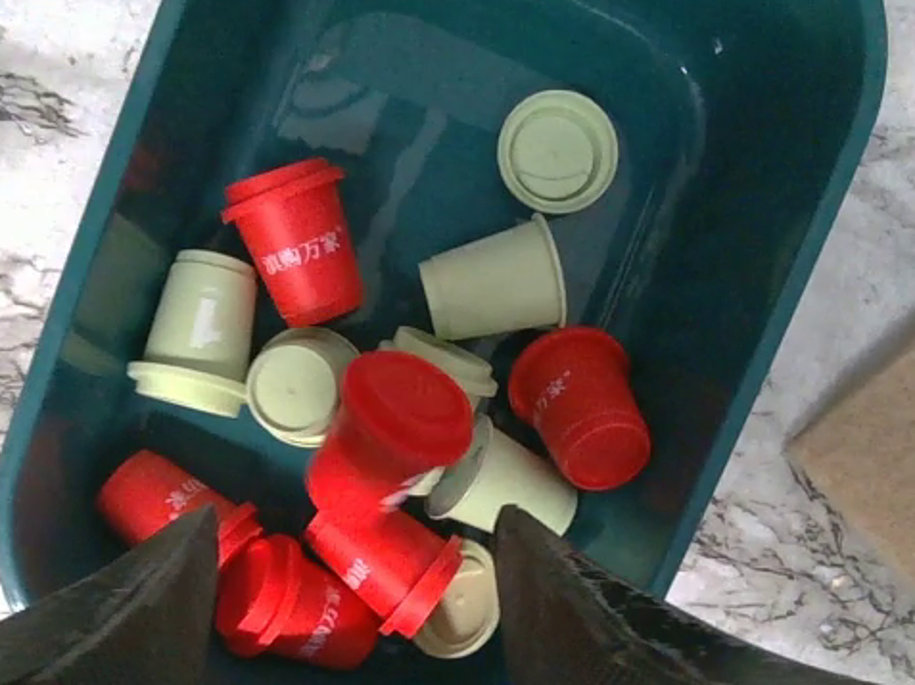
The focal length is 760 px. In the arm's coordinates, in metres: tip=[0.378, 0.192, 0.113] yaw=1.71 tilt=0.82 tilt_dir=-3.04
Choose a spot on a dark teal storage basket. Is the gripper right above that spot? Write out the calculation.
Dark teal storage basket: at (739, 85)
Where the gripper would land: (337, 499)
Error right in the picture ~ 0.119 m
Error up in the picture ~ 0.119 m
Picture right, in the arm's axes = (cos(yaw), sin(yaw)) = (cos(1.71), sin(1.71)) = (-0.139, 0.990)
Picture up, in the arm's axes = (-sin(yaw), cos(yaw)) = (-0.990, -0.139)
Move = error right * picture right + error up * picture up = 0.119 * (-0.139, 0.990) + 0.119 * (-0.990, -0.139) = (-0.134, 0.101) m
Target = tip + move = (0.378, 0.192) + (-0.134, 0.101) = (0.244, 0.293) m
Distance to move = sqrt((-0.134)**2 + 0.101**2) = 0.168 m
Lined up (within 0.02 m)? 0.168 >= 0.02, so no
